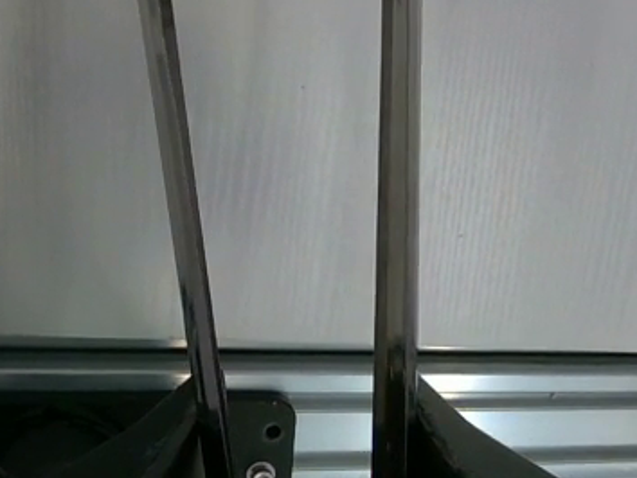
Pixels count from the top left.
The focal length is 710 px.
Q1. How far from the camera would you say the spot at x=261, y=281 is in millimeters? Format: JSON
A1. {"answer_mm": 299}

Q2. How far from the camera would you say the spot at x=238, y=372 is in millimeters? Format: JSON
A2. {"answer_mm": 304}

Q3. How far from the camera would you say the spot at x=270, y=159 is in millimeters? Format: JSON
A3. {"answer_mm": 289}

